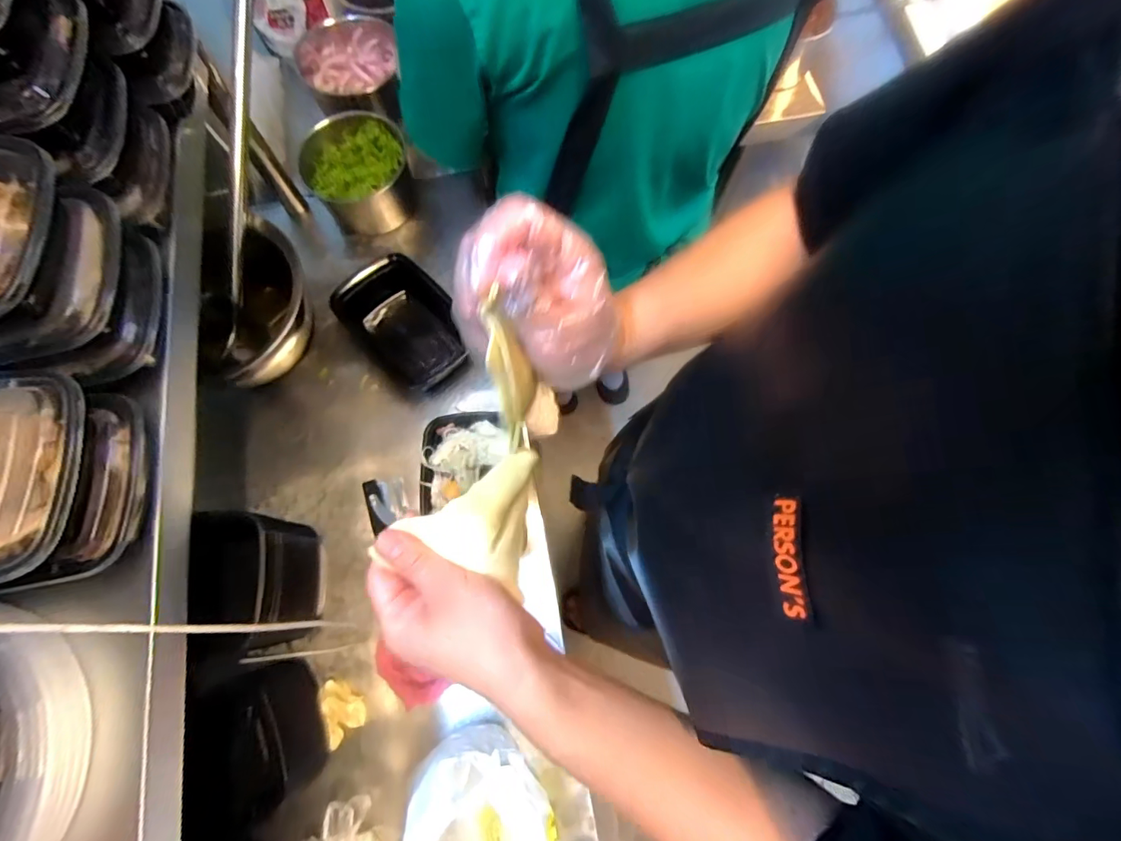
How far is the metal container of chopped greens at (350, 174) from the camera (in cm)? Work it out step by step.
Opposite edges: (358, 111), (359, 236)
Physical size ≈ 21.1 cm
Apparent size = √((359 − 358)² + (236 − 111)²) = 125 px
Focal length ≈ 490 px
Distance from the camera = focal length × physical size ÷ apparent size = 490 × 21.1 ÷ 125 = 82.7 cm
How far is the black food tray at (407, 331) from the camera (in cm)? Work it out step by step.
Opposite edges: (354, 273), (452, 376)
Physical size ≈ 21.7 cm
Apparent size = √((452 − 354)² + (376 − 273)²) = 142 px
Distance from the camera = focal length × physical size ÷ apparent size = 490 × 21.7 ÷ 142 = 74.9 cm
